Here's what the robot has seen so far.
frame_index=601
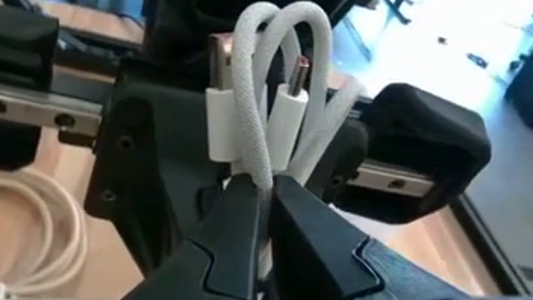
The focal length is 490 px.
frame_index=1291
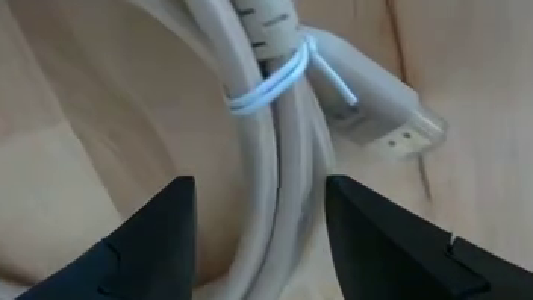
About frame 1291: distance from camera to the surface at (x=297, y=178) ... 11 centimetres
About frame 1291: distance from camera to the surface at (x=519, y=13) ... 11 centimetres
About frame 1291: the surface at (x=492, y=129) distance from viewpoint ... 13 centimetres
